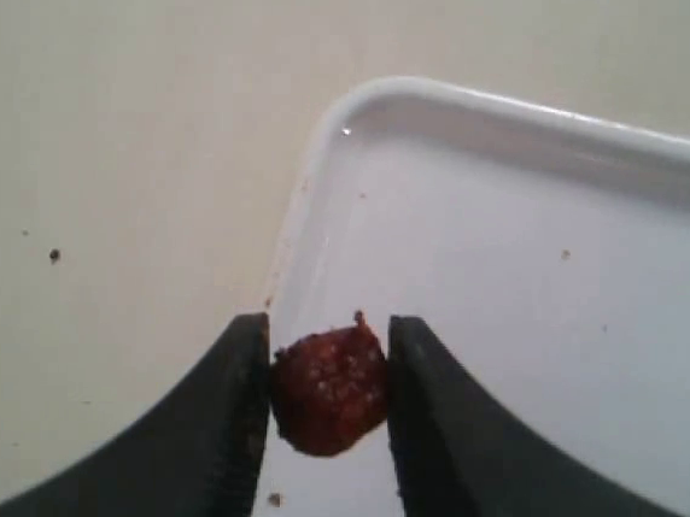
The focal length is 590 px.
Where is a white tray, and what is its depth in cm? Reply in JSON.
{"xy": [544, 234], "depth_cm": 18.6}
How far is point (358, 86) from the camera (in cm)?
20.9
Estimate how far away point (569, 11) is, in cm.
19.2
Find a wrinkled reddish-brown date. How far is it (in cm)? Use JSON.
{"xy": [327, 379], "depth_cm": 11.1}
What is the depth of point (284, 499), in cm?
20.3
